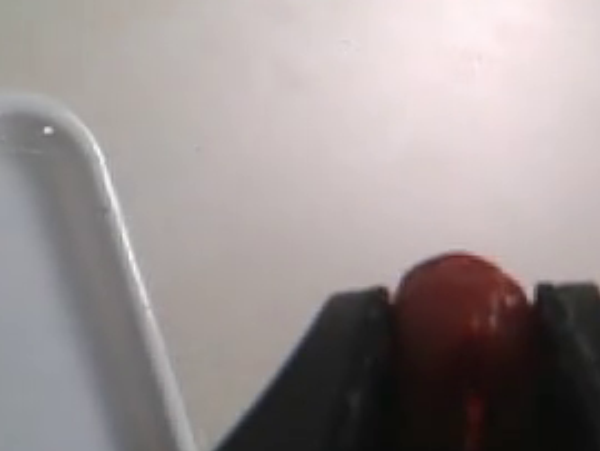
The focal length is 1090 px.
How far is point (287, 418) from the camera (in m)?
0.088
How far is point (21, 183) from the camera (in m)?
0.322
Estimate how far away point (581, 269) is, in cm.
56.7
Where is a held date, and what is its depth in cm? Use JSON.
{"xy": [465, 423], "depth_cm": 10.3}
